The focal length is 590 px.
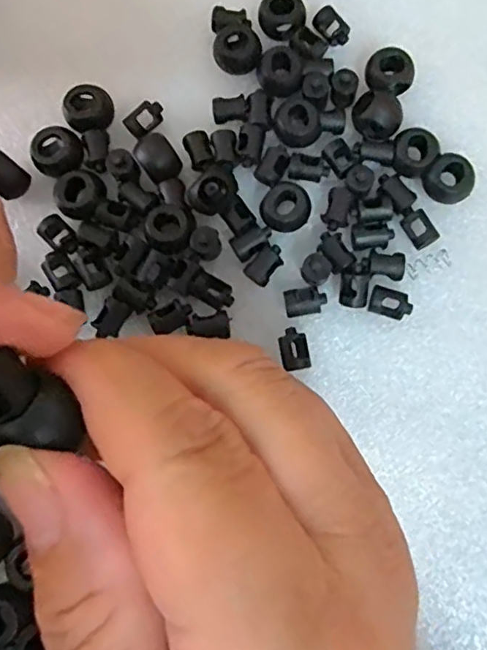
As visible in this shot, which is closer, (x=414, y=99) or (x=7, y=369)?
(x=7, y=369)

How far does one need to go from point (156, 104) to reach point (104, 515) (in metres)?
0.159

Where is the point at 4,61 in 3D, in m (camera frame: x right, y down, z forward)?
(-0.093, -0.104, 0.228)

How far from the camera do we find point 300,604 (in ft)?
0.297

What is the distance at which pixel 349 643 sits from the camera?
0.091 meters

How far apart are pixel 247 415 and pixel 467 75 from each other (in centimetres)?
17.9

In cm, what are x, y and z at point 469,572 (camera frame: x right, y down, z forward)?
(7.5, 8.1, 19.7)

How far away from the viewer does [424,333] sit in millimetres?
205

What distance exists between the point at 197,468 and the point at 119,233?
131mm

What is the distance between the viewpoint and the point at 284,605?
8.9cm

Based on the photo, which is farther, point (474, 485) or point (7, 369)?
point (474, 485)

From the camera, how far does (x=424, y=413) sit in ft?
0.669

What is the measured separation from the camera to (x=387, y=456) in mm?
203

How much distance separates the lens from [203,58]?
21.9 cm

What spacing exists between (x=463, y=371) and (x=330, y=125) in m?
0.100

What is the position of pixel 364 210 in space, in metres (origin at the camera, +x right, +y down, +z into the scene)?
(0.043, -0.041, 0.203)

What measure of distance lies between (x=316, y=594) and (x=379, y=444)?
11.6 centimetres

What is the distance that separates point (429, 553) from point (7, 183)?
0.193 meters

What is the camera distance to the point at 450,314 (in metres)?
0.206

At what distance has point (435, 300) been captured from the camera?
20.6 centimetres
